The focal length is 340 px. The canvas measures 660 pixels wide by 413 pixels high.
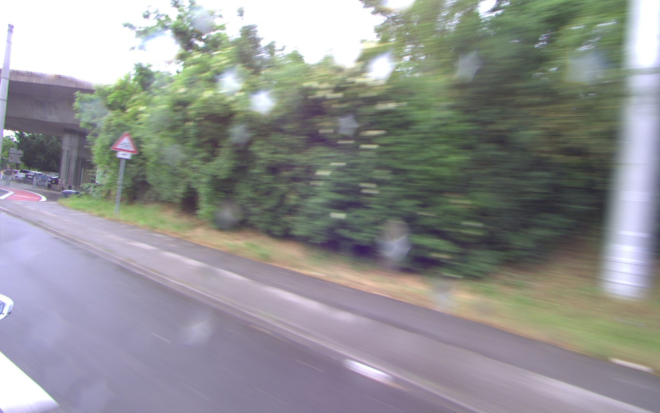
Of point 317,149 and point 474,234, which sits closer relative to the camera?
point 474,234

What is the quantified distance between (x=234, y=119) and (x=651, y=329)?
8.98m

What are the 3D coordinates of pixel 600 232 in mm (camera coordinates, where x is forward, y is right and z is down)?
(6455, 5121, 313)

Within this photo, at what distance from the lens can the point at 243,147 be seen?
9145 mm

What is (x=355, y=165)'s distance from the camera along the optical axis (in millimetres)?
6844

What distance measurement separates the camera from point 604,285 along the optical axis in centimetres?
585

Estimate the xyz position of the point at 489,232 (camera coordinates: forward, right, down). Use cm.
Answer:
(624, 291, 29)

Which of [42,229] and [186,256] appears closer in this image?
[186,256]

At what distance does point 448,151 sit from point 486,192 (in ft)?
3.20

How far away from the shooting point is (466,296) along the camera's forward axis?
6148 mm

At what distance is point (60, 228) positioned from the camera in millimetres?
9713

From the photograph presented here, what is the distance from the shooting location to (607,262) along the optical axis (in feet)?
20.6

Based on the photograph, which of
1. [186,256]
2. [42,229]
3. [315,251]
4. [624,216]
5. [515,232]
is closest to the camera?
[624,216]

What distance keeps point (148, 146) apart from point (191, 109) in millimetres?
4860

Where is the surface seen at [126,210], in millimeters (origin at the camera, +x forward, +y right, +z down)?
(13980, -8454, -202)

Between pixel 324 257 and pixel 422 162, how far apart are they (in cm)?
343

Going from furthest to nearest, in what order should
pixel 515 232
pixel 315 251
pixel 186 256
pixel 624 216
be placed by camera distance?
pixel 315 251 > pixel 186 256 > pixel 515 232 > pixel 624 216

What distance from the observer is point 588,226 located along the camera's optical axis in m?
6.83

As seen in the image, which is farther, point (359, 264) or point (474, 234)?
point (359, 264)

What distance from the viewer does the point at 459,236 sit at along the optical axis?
6.26 metres

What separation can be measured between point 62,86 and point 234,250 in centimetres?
3170

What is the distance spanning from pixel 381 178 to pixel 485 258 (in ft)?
8.03

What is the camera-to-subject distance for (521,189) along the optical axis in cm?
592
